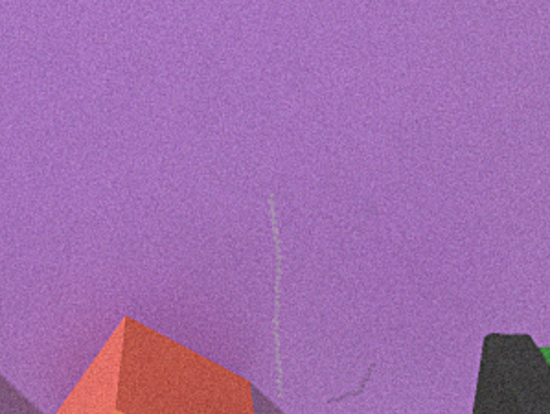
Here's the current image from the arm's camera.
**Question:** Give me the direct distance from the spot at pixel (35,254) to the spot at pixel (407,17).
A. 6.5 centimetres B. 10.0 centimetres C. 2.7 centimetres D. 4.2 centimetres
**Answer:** A

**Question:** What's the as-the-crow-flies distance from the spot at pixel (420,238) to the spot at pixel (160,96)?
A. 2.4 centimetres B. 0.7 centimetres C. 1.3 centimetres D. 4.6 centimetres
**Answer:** D

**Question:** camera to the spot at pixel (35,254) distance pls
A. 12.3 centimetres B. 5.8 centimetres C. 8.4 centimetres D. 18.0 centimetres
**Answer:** A

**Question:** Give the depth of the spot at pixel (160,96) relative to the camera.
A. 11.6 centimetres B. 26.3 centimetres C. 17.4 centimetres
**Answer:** A

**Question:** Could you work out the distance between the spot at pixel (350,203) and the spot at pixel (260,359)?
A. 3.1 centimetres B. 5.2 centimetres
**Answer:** A

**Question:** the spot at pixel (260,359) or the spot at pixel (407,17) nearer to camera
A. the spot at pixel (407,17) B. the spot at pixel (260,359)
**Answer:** A

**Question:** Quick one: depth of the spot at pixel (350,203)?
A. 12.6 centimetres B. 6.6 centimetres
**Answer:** A

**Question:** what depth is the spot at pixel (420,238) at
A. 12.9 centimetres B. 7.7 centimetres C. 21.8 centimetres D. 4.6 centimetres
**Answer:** A

